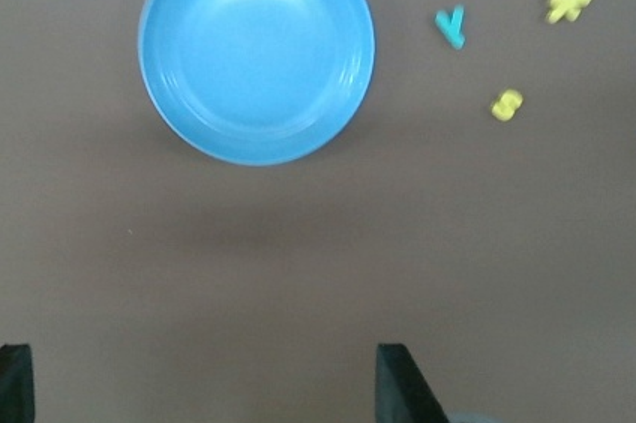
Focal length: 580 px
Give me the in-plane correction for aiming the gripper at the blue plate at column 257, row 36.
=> Just 2.2 centimetres right and 11.9 centimetres up.
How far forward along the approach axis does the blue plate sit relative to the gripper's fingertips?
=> It's 35.3 centimetres.
